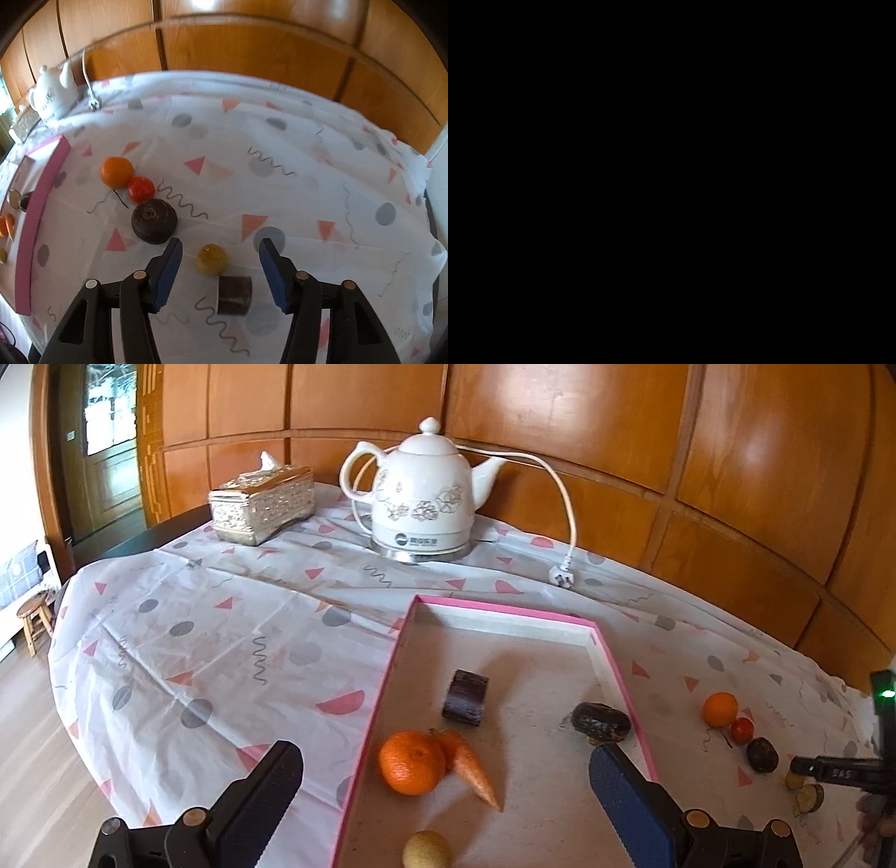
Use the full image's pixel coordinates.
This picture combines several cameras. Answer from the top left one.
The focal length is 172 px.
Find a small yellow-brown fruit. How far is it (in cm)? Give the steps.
Location: (212, 259)
Edge pixels: (200, 248), (224, 272)
Apparent size = sqrt((224 - 200)^2 + (272 - 248)^2) = 34 px
True size ≈ 2.6 cm
Depth = focal length * true size / apparent size = 172 * 2.6 / 34 = 13.2 cm
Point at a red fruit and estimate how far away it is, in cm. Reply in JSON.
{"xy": [142, 189], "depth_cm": 15.7}
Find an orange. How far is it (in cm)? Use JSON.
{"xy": [116, 172], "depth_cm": 15.6}
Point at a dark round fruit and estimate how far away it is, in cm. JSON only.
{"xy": [154, 221], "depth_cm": 13.9}
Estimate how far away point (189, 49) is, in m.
0.253
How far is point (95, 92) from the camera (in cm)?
32.5
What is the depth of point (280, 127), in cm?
21.6
